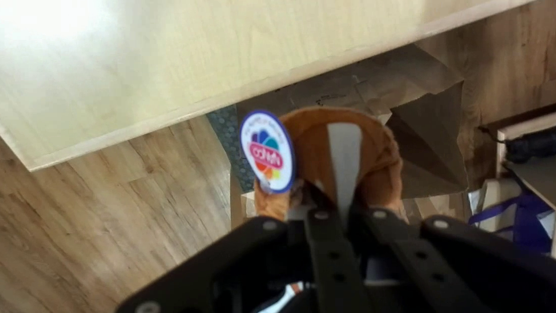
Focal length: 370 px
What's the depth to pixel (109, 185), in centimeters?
144.0 centimeters.
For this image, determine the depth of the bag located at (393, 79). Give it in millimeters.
508 millimeters.
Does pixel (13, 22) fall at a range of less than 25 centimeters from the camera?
No.
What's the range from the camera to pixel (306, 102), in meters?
0.529 meters.
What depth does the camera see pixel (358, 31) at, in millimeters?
474 millimeters.
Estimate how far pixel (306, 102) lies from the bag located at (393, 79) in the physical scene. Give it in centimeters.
12.1 centimeters.
